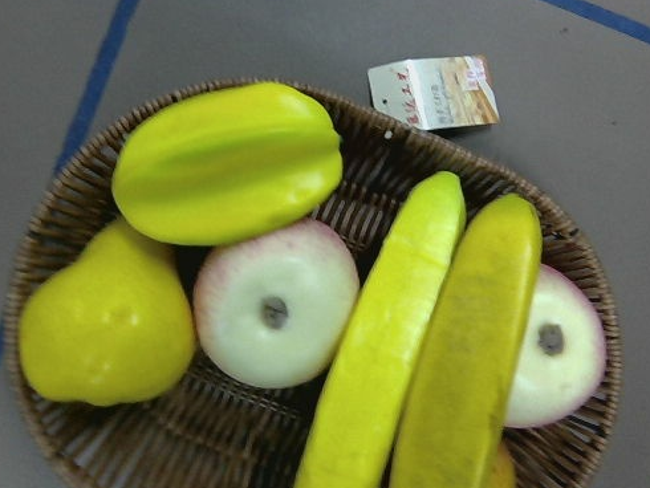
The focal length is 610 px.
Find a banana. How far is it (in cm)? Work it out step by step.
Position in the image: (450, 430)
Edges: (424, 339), (516, 359)
Apparent span = √((516 − 424)² + (359 − 339)²) = 94 px
Physical span ≈ 3.7 cm
Distance from the camera = focal length × physical span / apparent span = 610 × 3.7 / 94 = 24.0 cm
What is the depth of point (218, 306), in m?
0.264
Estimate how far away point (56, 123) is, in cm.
32.7
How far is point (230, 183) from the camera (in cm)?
26.5
